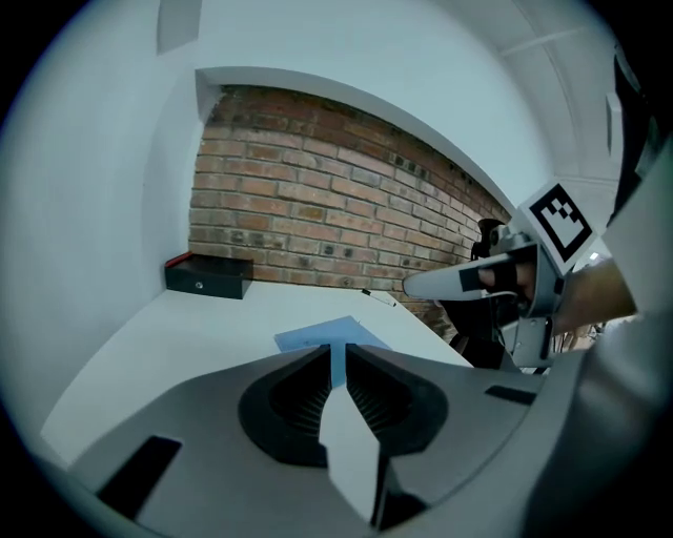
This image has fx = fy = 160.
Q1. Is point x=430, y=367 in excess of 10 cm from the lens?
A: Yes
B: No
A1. B

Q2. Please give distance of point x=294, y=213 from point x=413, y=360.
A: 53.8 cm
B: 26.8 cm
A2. A

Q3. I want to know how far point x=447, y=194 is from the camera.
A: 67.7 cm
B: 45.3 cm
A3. A

